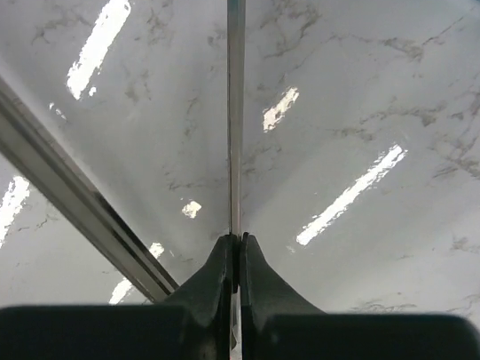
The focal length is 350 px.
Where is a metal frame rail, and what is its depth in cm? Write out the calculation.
Pixel: (59, 164)
Edge pixels: (32, 182), (66, 152)
Size in the image = sqrt((66 - 32)^2 + (182 - 152)^2) = 45 px
Real size: about 1.6 cm
Distance from the camera = focal length * real size / size in the image = 350 * 1.6 / 45 = 12.4 cm
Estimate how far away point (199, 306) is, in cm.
7.8
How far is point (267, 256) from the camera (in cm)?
16.9
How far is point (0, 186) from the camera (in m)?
0.136
